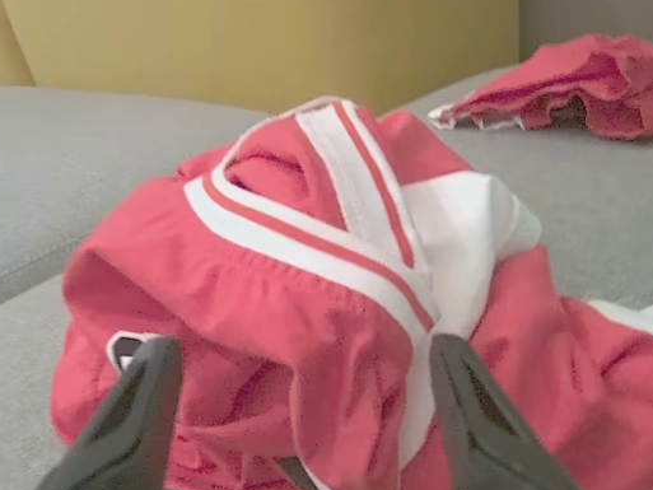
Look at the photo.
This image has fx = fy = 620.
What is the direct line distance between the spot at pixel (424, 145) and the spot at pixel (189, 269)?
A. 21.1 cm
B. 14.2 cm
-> B. 14.2 cm
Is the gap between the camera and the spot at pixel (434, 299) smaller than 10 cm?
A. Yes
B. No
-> B. No
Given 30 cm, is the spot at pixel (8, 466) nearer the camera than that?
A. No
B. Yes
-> B. Yes
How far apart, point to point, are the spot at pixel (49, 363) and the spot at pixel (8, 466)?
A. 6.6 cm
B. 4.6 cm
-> A. 6.6 cm
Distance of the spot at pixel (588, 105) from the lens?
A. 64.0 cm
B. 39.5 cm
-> B. 39.5 cm
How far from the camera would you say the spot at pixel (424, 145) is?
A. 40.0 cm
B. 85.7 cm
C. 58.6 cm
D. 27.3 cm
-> D. 27.3 cm
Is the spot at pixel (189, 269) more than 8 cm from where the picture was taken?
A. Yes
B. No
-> A. Yes
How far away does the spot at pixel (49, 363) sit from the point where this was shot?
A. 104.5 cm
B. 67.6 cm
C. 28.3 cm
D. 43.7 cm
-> C. 28.3 cm
